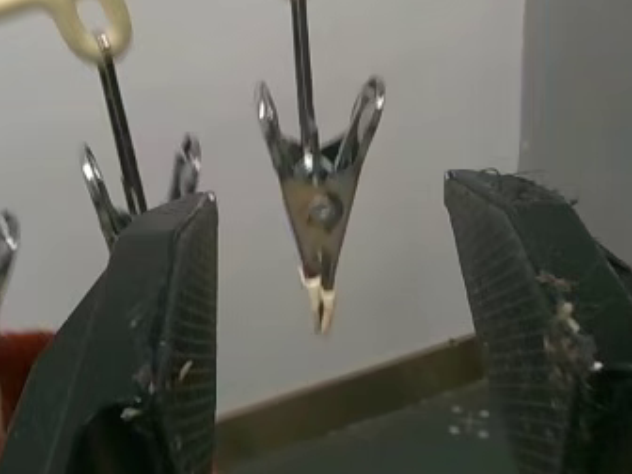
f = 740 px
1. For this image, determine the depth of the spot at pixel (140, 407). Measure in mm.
Close to 67 millimeters.
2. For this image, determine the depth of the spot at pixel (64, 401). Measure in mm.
Close to 67 millimeters.
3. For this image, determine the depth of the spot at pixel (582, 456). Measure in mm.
Close to 72 millimeters.
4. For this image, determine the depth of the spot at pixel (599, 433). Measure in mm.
Close to 71 millimeters.
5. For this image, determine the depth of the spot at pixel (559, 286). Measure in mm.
Close to 74 millimeters.
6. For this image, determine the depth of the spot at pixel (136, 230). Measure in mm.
Close to 86 millimeters.
